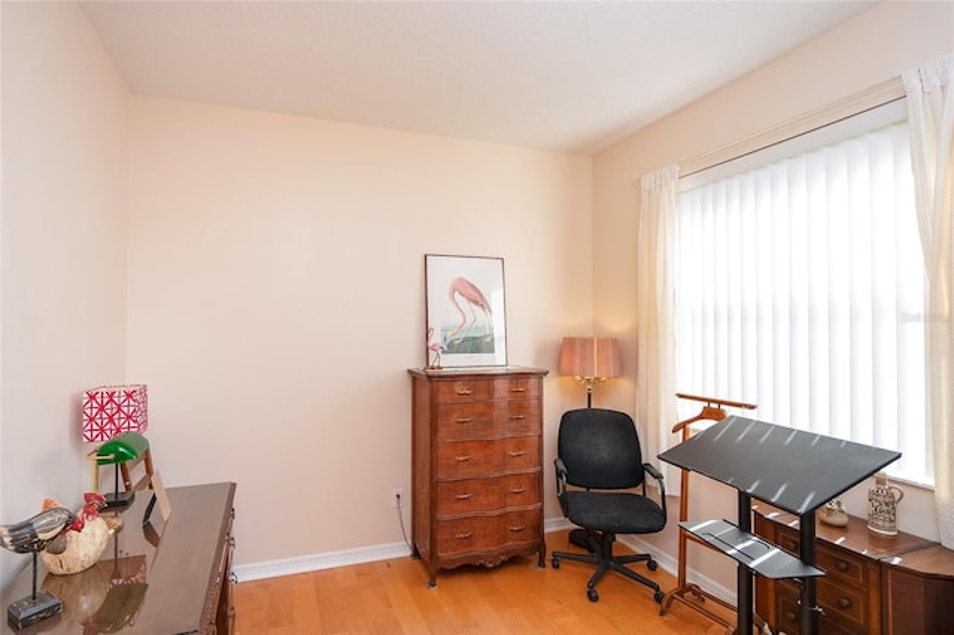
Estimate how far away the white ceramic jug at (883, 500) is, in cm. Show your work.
Endpoints: (886, 474), (875, 533)
Actual size ≈ 24.2 cm
Apparent size = sqrt((886 - 875)^2 + (533 - 474)^2) = 60 px
Focal length ≈ 500 px
Distance from the camera = focal length * actual size / apparent size = 500 * 24.2 / 60 = 201.7 cm
